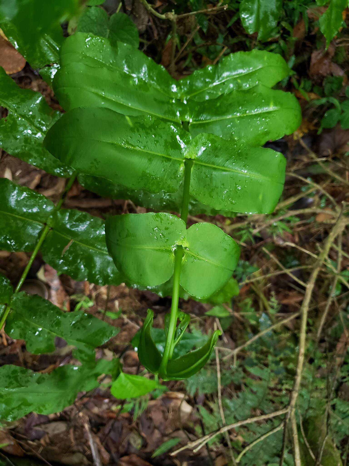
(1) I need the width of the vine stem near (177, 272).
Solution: approximately 0.2 in
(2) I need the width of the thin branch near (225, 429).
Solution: approximately 0.3 in
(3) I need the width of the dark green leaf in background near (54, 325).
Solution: approximately 2.0 in
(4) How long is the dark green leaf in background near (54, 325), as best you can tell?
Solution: approximately 4.6 in
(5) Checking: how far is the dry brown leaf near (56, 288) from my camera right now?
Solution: approximately 23.8 in
